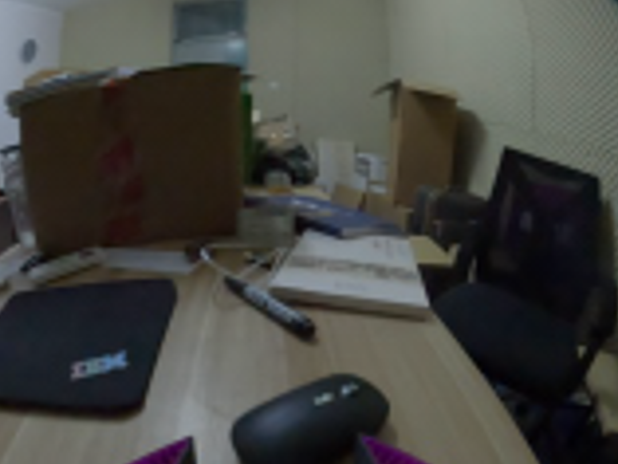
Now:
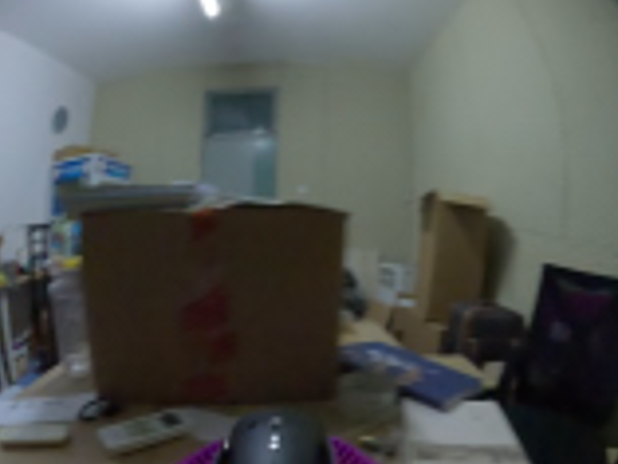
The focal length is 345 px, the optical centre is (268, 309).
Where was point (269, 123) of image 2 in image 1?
[240, 27]
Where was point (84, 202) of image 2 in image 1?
[23, 99]
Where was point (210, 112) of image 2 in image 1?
[178, 20]
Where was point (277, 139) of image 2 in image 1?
[247, 41]
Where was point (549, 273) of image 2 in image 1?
[509, 156]
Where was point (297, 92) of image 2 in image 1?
out of view
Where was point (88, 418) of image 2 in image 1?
[27, 267]
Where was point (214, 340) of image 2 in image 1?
[126, 184]
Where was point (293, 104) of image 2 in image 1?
[263, 7]
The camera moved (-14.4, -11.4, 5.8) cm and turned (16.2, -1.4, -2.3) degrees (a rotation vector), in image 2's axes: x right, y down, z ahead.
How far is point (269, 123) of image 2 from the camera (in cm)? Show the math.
Match in image 1: (240, 27)
Lens distortion: too large to triangulate
Depth ≈ 343.0 cm
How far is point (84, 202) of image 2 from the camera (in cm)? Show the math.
Match in image 1: (23, 99)
Lens distortion: too large to triangulate
Depth ≈ 47.2 cm
